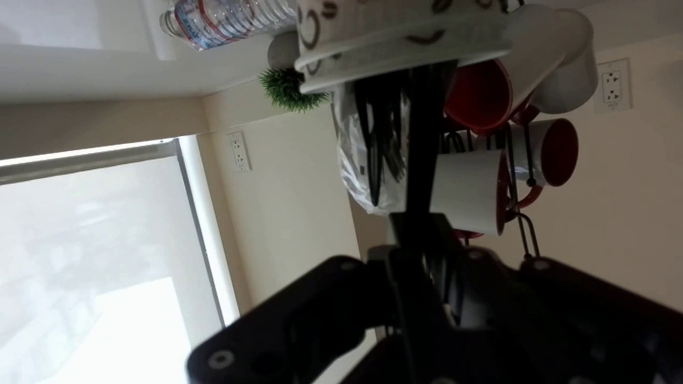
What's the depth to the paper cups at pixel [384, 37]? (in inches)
About 5.0 inches
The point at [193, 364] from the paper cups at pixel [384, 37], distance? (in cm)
About 10.8 centimetres
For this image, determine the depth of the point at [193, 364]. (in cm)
About 8.0 centimetres
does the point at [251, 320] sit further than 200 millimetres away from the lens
No
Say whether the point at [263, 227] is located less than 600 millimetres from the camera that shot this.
No
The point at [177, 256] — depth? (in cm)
About 117.4 centimetres
